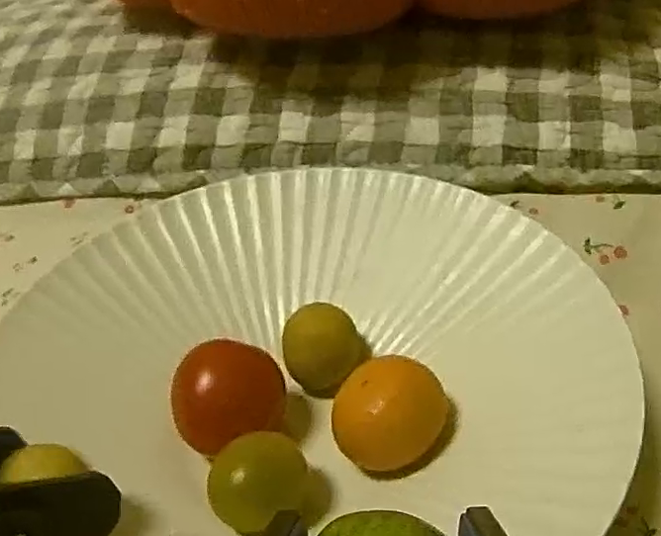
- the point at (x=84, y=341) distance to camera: 252 mm
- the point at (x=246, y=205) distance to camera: 291 mm
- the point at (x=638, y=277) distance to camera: 279 mm
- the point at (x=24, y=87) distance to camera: 394 mm
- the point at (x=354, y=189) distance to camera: 289 mm
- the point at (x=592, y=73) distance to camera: 339 mm
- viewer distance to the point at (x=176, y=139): 359 mm
